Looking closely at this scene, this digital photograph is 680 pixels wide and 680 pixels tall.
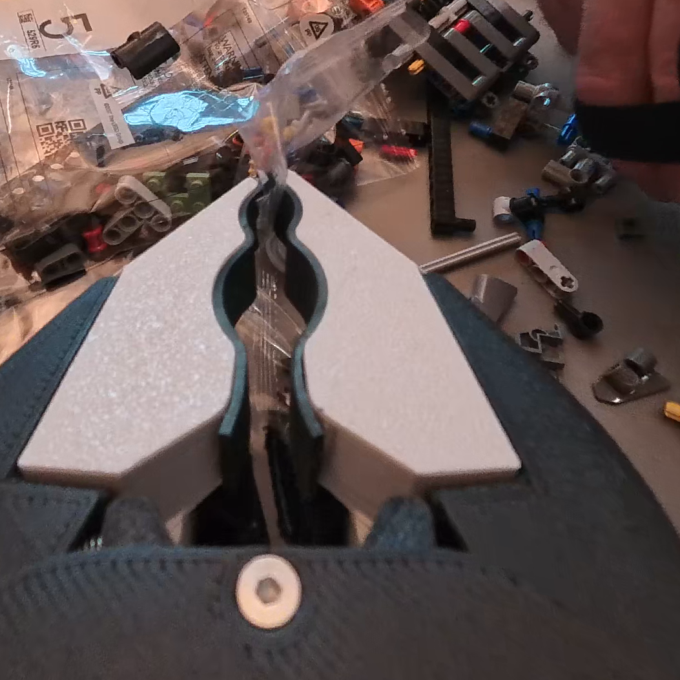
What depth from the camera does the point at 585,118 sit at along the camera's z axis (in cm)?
17.6

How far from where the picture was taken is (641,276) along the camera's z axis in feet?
0.682

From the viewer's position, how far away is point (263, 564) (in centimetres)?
5.7

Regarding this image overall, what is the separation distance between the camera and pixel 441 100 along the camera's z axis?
0.711 feet

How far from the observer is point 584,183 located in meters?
0.210

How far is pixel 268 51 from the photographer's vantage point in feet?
0.610

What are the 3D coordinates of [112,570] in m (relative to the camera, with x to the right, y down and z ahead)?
(-0.023, 0.021, 0.054)

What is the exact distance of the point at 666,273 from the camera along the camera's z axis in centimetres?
20.9

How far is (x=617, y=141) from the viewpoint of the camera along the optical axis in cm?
17.3

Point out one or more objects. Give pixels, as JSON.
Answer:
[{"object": "small clear plastic bag", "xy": [330, 67]}]

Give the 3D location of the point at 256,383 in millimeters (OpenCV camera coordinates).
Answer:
(-30, 11, 180)
